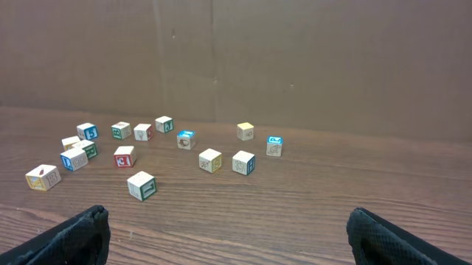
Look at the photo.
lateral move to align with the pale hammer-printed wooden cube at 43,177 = left 30.8 cm
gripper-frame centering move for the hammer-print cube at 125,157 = left 20.4 cm; down 15.7 cm
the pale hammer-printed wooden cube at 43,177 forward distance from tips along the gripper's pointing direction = 24.2 cm
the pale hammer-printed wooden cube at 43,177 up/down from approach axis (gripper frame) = down 15.3 cm
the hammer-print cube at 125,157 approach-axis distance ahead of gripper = 31.1 cm
